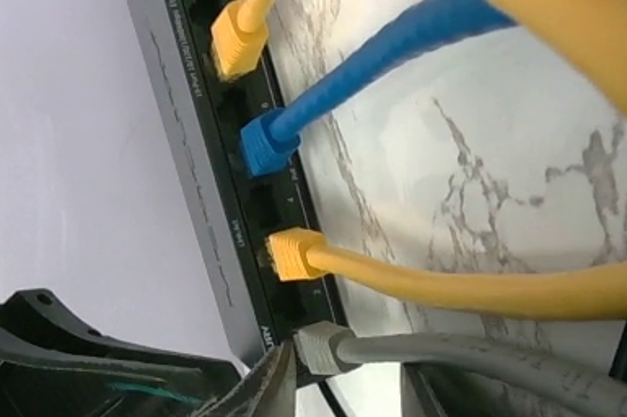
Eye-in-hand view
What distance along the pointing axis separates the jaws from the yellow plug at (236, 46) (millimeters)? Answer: 66
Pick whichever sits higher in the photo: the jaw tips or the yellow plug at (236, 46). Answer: the yellow plug at (236, 46)
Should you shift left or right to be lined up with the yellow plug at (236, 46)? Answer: left
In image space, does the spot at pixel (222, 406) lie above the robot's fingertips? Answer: no
